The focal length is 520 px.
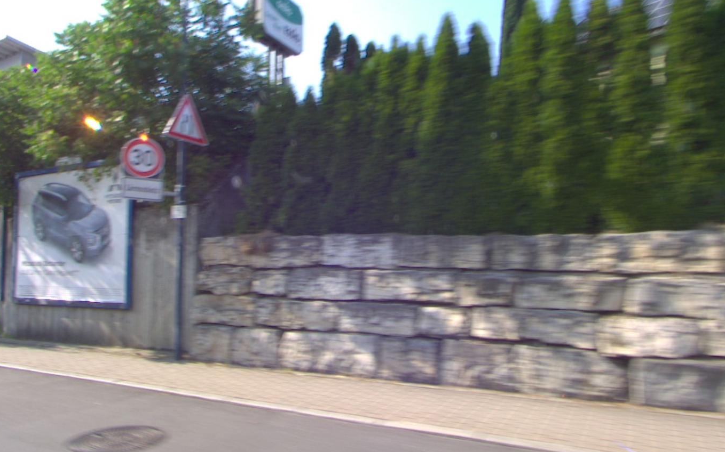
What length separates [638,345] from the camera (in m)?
5.67

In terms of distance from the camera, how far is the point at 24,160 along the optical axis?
1178 cm

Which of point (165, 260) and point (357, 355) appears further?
point (165, 260)

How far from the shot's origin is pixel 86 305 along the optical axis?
33.0ft

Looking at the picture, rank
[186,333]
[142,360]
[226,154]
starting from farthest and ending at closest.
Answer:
[226,154], [186,333], [142,360]

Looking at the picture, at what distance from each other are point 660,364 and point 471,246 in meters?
2.50

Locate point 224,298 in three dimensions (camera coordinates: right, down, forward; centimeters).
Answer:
(-229, 116, 856)

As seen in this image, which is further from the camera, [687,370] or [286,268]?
[286,268]

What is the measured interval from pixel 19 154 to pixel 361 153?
28.3 feet

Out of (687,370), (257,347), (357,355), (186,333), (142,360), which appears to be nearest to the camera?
(687,370)

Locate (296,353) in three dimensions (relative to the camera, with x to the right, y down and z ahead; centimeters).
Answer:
(-97, 179, 752)

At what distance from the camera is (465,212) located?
285 inches

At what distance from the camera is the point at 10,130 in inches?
447

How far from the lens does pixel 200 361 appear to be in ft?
26.9

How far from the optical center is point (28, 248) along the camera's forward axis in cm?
1115

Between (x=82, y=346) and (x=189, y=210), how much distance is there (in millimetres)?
3501

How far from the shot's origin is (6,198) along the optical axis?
37.0ft

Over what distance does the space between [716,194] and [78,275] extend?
1065cm

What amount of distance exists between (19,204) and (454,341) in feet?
33.1

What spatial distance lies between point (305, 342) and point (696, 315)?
15.8 ft

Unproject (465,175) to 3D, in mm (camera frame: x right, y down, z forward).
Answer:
(1442, -678, 7476)

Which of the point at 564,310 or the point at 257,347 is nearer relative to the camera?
the point at 564,310

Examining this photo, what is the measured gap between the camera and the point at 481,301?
21.9ft
